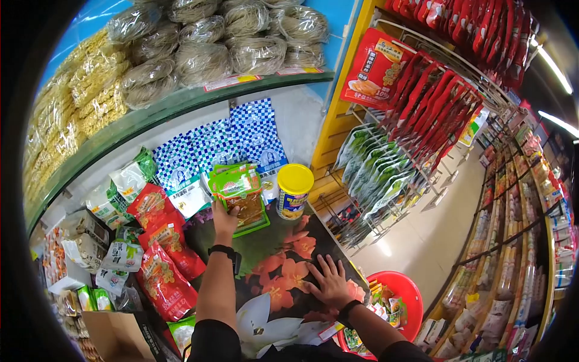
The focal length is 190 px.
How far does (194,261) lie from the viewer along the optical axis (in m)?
0.467

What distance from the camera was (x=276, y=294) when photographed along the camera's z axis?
487mm

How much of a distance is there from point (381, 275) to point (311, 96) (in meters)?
0.917

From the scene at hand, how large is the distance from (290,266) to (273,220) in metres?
0.171

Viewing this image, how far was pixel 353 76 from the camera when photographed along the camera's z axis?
0.307m

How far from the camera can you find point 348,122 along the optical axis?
18.53 inches

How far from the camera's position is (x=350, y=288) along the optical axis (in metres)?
0.536

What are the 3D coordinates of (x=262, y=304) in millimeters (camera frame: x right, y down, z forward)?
(-125, 368, 460)

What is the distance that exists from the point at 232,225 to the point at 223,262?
136mm

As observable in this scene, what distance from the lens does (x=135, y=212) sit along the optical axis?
485 mm

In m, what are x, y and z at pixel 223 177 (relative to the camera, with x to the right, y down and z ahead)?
(-0.250, -0.016, 0.539)

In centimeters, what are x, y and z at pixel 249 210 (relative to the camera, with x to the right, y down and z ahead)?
(-18.9, 9.7, 61.1)

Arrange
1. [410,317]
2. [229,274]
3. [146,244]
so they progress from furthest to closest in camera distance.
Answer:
[410,317] → [146,244] → [229,274]

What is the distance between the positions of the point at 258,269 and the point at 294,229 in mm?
187

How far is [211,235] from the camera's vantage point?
1.887ft

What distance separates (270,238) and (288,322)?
0.284m

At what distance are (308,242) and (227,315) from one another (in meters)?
0.377

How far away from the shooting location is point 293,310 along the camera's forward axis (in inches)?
18.58

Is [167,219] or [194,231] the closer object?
[167,219]

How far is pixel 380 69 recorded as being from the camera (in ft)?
0.917

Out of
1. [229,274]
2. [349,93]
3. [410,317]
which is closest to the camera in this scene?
[349,93]

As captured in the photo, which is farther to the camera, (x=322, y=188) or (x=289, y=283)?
(x=322, y=188)

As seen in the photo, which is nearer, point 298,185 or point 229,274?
point 229,274
